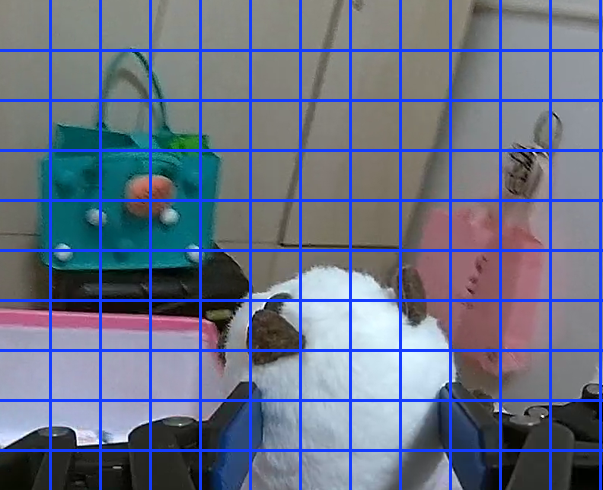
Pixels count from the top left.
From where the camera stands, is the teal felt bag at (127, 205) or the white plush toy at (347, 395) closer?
The white plush toy
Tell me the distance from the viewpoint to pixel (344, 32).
1092 millimeters
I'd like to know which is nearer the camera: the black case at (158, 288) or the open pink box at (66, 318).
The open pink box
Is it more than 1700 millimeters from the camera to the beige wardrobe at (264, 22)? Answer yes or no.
No
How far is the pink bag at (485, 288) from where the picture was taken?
1031 millimeters
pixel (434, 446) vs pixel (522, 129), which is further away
Pixel (522, 129)
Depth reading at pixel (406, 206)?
1355 millimeters
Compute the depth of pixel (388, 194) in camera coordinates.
1317 millimeters
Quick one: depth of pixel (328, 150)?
1193 millimeters
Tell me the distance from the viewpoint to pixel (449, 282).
1120 millimeters
